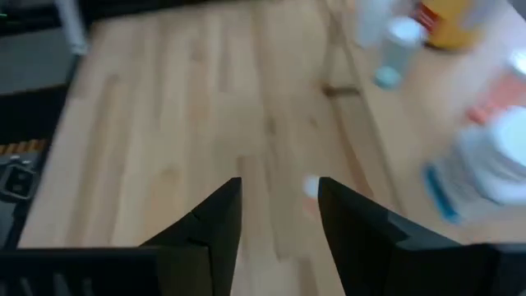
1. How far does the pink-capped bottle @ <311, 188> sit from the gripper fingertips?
roughly 27.9 cm
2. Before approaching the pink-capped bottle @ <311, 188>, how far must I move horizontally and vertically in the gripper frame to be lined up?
right by 6.0 cm, then down by 13.2 cm
